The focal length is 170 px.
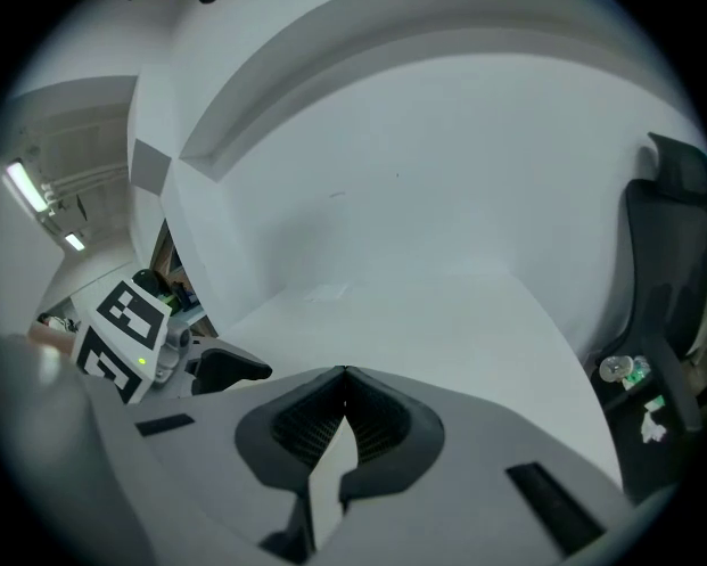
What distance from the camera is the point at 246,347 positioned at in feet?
1.203

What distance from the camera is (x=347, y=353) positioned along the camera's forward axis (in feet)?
0.950

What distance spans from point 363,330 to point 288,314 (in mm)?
249

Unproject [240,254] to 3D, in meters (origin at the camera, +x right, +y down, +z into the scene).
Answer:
(-0.542, -0.136, 0.732)

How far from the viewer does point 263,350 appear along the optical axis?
0.347 m

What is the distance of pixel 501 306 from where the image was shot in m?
0.275

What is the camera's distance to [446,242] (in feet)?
1.297

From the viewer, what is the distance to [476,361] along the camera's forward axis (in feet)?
0.661

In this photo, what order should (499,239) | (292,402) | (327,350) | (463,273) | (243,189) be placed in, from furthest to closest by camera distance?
(243,189), (463,273), (499,239), (327,350), (292,402)

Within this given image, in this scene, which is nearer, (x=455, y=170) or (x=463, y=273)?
(x=455, y=170)

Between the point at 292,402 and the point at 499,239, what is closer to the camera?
the point at 292,402

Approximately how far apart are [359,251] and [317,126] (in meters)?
0.381

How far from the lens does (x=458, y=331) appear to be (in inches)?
10.31

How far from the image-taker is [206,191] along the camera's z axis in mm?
566

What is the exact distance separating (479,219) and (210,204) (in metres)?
0.986

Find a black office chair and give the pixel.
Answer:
(671, 252)

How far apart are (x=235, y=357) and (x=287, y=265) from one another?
0.503m

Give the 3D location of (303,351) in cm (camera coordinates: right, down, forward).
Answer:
(-9.9, 13.6, 32.1)
